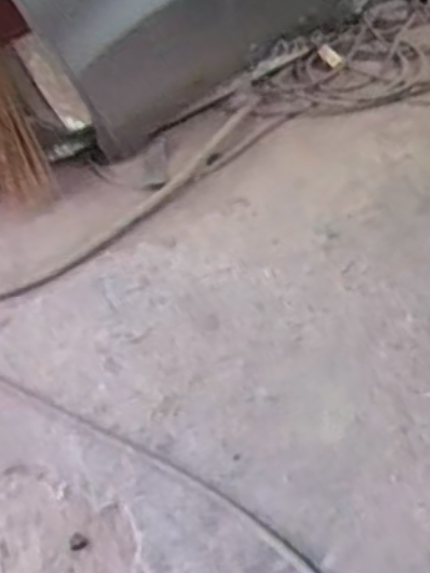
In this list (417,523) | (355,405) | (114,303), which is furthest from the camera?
(114,303)

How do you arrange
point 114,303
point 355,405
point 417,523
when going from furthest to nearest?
point 114,303 → point 355,405 → point 417,523

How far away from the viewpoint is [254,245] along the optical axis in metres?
1.346

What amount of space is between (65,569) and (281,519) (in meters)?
0.272

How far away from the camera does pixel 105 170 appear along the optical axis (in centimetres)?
149.8

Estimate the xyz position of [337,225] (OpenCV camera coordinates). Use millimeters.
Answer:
(196, -98, 1320)

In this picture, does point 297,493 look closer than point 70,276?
Yes

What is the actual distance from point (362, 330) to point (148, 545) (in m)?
0.418

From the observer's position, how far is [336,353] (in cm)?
115.5

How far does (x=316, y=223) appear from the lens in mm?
1365

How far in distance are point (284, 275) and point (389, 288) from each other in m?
0.159

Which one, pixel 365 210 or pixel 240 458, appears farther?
pixel 365 210

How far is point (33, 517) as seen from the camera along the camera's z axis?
1.077 meters

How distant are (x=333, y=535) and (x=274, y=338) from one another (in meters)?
0.307

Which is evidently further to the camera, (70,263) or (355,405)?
(70,263)

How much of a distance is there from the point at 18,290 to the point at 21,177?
22.6 cm

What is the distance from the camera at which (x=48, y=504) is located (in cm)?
108.5

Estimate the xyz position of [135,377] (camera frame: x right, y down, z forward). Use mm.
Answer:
(-112, 127, 1177)

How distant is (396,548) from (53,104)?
0.900 m

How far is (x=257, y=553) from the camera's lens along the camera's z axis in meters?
0.965

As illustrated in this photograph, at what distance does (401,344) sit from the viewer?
115.4 centimetres

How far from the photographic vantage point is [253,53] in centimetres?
153.4

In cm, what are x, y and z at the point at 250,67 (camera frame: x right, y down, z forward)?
(6.7, -41.7, 156.7)
